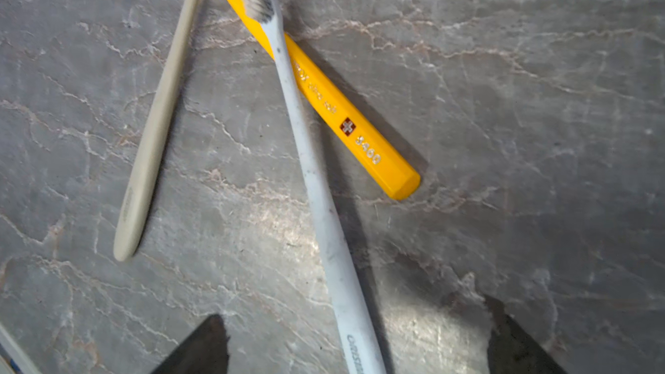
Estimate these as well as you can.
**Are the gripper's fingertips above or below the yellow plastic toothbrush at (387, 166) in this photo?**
Below

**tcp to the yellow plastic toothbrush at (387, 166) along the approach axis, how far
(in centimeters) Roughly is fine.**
5 centimeters

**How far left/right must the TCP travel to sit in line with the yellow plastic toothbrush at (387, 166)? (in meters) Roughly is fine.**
Right by 0.01 meters

